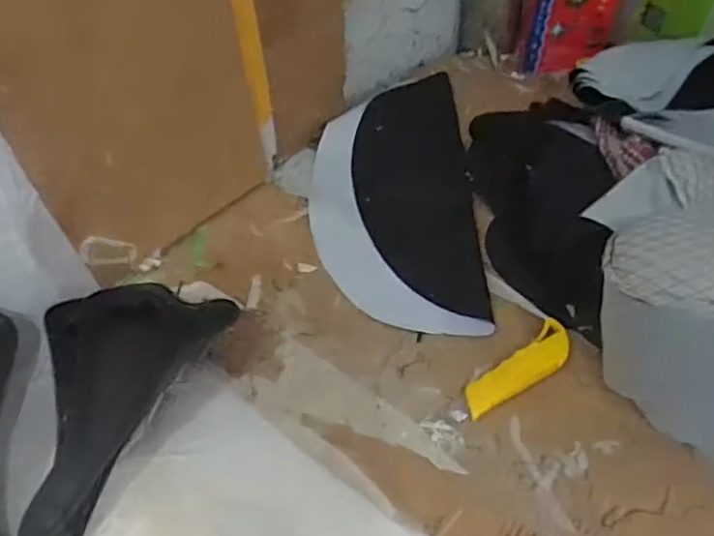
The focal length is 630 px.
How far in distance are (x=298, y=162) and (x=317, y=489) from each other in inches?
17.02

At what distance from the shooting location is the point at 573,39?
0.924 metres

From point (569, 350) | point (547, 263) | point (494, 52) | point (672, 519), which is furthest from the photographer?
point (494, 52)

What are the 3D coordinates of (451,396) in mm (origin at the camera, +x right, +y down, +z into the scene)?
(90, 122, 603)

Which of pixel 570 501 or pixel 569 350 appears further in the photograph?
pixel 569 350

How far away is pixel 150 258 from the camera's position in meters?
0.726

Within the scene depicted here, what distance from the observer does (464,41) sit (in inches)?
40.22

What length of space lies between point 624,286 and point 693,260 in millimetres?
53

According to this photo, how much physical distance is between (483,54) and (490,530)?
0.735m

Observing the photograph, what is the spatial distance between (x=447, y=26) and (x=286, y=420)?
0.709 m

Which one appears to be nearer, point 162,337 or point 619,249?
point 619,249

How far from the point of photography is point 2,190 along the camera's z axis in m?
0.555

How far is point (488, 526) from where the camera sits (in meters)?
0.535

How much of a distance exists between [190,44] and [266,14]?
0.378ft

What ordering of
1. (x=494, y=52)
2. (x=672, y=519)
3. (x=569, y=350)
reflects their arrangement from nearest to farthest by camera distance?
(x=672, y=519)
(x=569, y=350)
(x=494, y=52)

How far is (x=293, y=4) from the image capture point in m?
0.700

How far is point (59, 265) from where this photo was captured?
0.626m

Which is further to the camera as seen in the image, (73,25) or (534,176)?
(534,176)

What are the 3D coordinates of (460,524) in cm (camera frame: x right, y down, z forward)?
(8.7, 21.8, 53.7)

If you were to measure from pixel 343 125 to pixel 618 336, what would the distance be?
45.6cm

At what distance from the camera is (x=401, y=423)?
594 millimetres

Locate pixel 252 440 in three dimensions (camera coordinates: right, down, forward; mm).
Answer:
(-96, 159, 585)

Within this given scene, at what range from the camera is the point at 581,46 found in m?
0.929
